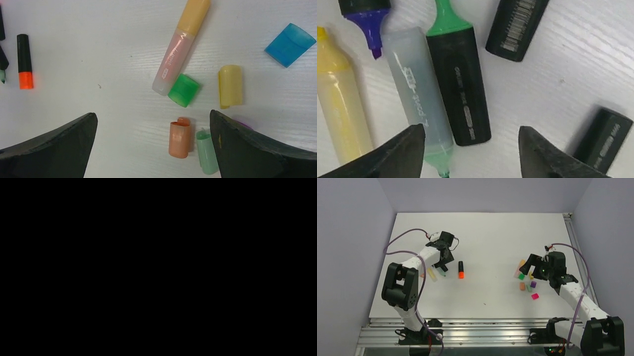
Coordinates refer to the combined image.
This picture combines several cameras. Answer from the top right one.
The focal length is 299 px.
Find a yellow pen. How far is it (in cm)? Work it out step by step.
Position in the image: (340, 98)
Endpoints: (318, 99), (357, 87)
Apparent size = sqrt((357 - 318)**2 + (99 - 87)**2) = 41 px
Actual size ~ 2.4 cm
Distance from the camera = focal length * actual size / apparent size = 299 * 2.4 / 41 = 17.5 cm
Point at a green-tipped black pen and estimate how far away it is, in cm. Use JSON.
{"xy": [458, 75], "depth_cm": 17.1}
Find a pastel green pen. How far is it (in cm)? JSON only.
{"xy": [418, 98], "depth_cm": 17.5}
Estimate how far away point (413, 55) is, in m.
0.17
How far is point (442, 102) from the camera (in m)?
0.18
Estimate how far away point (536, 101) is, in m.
0.19
